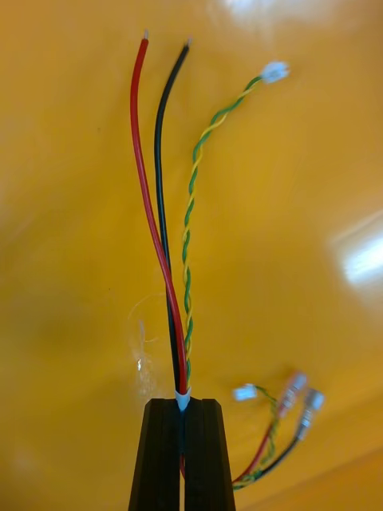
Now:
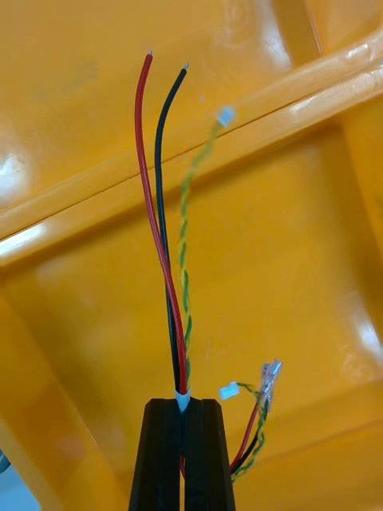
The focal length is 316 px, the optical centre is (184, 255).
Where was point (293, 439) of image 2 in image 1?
[322, 458]
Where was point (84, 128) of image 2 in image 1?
out of view
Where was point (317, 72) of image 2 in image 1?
out of view
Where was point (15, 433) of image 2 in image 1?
out of view
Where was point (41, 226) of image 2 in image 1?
out of view
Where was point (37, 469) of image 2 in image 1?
out of view
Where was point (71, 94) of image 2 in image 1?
out of view
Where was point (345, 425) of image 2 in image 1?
out of view
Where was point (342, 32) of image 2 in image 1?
out of view
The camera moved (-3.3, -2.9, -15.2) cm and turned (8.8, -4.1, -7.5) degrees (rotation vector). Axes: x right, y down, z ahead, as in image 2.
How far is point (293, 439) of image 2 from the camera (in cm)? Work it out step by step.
Same point in image 1: (322, 458)
Lens distortion: too large to triangulate
Estimated depth ≈ 30.0 cm
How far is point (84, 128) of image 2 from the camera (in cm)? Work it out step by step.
Same point in image 1: out of view, so can't triangulate
Estimated depth ≈ 23.6 cm
